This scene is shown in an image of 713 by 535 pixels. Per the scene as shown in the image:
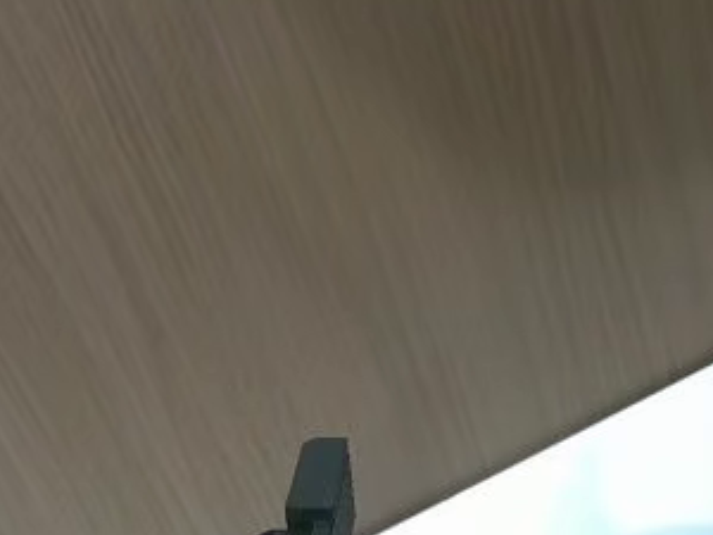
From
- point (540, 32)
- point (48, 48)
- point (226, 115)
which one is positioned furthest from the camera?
point (540, 32)

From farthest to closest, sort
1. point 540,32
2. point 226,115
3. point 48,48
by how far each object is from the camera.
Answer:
point 540,32, point 226,115, point 48,48

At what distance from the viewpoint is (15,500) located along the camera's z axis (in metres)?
0.374

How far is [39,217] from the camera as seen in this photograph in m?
0.347

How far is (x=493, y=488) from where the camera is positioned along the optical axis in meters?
0.421

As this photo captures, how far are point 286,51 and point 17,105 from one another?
0.303 ft

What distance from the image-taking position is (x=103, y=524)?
0.386 meters

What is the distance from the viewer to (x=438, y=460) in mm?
421

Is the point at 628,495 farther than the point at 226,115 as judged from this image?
Yes

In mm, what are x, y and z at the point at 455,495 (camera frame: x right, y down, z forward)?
(46, 105, 429)

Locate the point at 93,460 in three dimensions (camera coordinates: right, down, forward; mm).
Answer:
(-99, 74, 378)

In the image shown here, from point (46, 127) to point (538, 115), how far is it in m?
0.187

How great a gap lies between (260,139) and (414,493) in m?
0.174

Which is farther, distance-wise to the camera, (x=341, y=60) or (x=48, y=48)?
(x=341, y=60)

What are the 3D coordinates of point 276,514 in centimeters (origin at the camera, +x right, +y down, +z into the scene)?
(-3.3, 10.5, 40.6)

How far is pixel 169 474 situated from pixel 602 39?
251 millimetres

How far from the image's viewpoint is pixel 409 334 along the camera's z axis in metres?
0.400

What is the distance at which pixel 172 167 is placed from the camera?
354mm

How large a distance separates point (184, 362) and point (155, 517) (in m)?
0.067

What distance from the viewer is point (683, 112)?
406mm

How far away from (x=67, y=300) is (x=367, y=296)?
11.2cm

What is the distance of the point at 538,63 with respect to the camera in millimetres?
380
